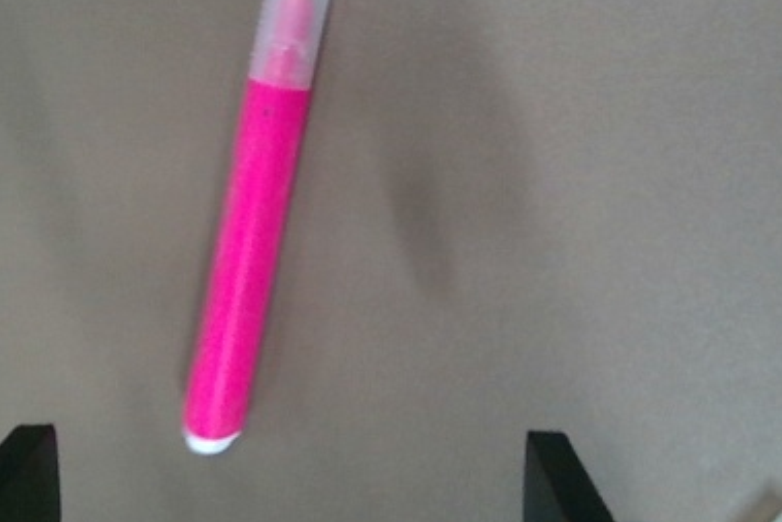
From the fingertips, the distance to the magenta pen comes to 6 cm.
